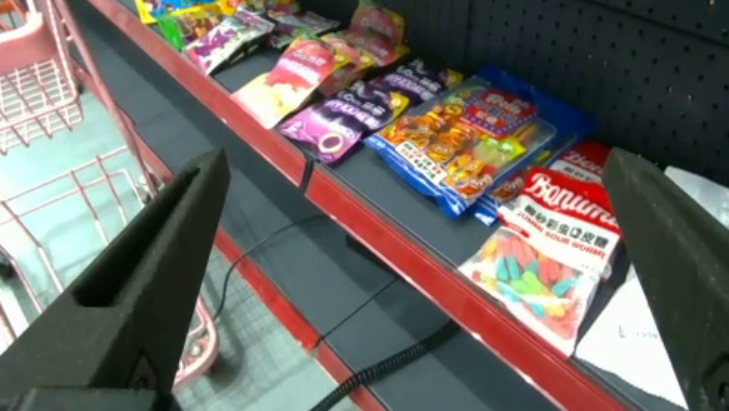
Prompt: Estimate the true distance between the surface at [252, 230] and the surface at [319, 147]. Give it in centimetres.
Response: 50.8 centimetres

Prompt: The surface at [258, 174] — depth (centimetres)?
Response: 116.8 centimetres

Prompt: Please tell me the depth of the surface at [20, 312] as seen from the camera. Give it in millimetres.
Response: 1090 millimetres

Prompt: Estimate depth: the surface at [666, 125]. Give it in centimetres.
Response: 55.2 centimetres

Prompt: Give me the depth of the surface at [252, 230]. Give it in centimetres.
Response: 107.2 centimetres

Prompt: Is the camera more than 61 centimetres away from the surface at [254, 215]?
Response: yes

